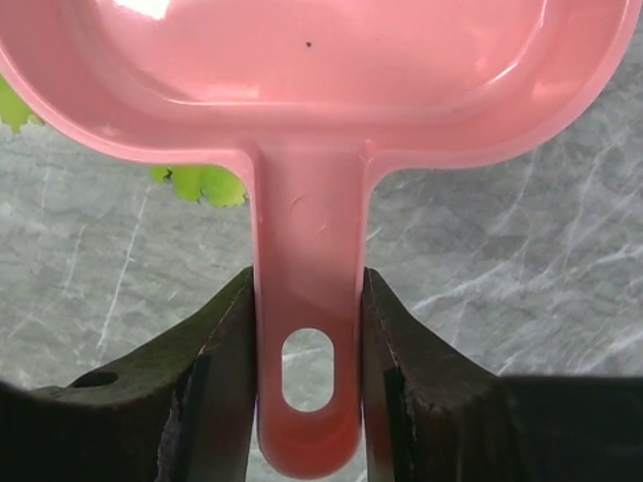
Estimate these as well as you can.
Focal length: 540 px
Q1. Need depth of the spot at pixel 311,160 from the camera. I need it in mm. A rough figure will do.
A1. 119 millimeters

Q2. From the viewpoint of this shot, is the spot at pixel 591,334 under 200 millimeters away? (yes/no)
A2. no

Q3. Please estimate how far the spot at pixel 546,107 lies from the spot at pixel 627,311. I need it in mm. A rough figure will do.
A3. 219 millimeters

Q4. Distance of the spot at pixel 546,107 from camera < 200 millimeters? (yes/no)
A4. yes

